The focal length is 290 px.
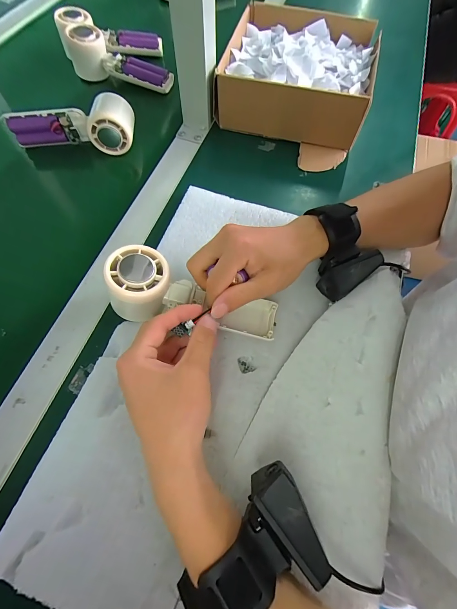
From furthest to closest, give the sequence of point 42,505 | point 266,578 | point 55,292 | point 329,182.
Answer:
point 55,292 → point 329,182 → point 42,505 → point 266,578

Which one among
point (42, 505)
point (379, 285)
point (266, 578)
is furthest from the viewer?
point (379, 285)

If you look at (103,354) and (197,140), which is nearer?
(103,354)

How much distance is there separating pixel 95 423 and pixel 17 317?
1.597 feet

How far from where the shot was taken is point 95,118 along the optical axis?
0.366m

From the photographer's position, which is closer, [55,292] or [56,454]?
[56,454]

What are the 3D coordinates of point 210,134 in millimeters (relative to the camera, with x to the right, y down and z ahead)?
(-26, -251, 426)

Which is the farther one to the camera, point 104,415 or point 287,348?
point 287,348

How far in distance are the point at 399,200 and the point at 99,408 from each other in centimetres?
36.1

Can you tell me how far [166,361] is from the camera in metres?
0.256

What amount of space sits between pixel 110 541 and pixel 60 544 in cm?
3.6

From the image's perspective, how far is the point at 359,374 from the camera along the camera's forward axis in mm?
266

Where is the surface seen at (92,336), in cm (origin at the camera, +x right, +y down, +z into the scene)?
(-14.0, 3.3, 29.6)

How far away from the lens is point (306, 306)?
30.7cm

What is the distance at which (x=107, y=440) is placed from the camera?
24.9 centimetres

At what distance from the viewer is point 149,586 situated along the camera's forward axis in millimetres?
208

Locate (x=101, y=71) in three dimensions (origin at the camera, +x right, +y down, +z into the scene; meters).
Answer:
(-0.206, -0.378, 0.468)

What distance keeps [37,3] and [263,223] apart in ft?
2.735

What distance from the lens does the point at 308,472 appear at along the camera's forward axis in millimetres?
240

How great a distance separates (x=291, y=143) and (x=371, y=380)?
13.49 inches

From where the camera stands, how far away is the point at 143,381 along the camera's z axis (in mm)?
200

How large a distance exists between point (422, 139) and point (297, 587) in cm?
133.2

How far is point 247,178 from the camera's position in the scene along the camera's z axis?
0.409m
